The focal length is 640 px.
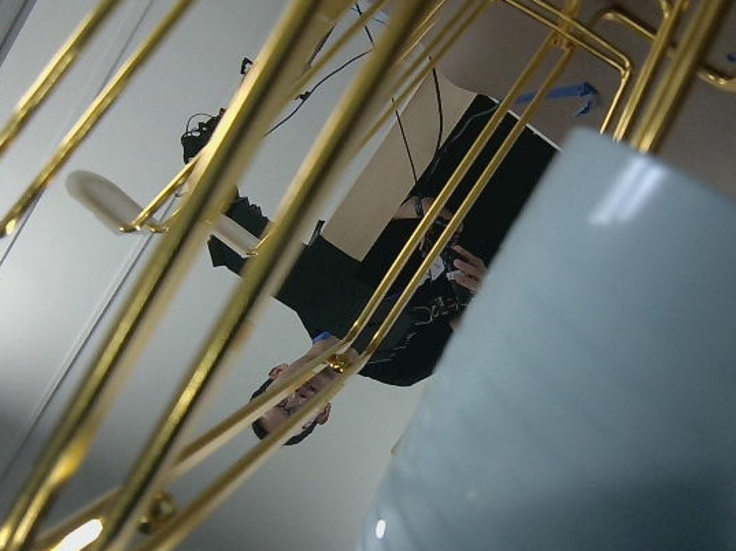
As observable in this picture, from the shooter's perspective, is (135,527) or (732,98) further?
(732,98)

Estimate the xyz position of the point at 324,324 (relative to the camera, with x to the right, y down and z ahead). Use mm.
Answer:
(-86, 95, 1246)

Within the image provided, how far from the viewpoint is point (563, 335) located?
0.102 meters

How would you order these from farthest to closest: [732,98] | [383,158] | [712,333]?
[383,158], [732,98], [712,333]

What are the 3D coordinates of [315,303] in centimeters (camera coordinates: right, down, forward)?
(-10.0, 5.5, 123.1)

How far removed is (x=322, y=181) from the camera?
0.348 feet

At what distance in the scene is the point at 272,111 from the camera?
103 millimetres

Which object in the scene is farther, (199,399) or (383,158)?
(383,158)

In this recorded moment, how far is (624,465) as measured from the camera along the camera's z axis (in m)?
0.097

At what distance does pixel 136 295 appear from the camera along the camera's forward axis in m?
0.101

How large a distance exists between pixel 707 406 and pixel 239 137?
0.083 metres

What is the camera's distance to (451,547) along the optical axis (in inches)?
4.27

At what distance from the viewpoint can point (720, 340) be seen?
9.5 cm

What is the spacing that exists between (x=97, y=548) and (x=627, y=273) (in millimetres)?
96

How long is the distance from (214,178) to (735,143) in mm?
279

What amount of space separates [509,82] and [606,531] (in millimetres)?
430

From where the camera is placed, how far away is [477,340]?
11.4cm

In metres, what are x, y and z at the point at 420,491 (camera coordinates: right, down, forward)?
(0.010, 0.040, 0.115)

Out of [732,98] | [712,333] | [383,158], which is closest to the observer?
[712,333]

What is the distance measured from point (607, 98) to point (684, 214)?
0.289 m

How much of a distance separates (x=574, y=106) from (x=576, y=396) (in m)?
0.359

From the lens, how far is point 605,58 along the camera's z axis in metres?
0.293
